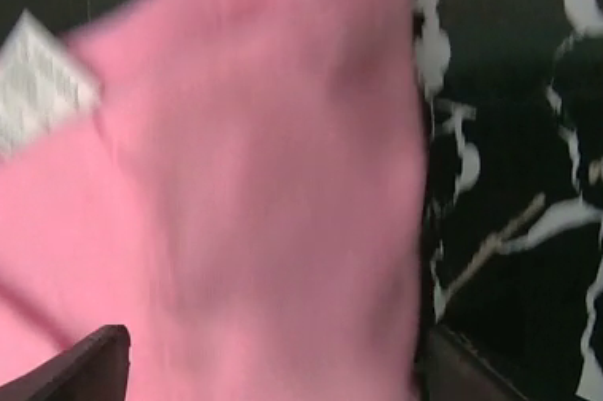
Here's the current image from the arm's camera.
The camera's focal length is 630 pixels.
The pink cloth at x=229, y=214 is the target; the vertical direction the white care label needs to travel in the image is down.
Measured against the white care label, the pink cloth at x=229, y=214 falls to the right in the image.
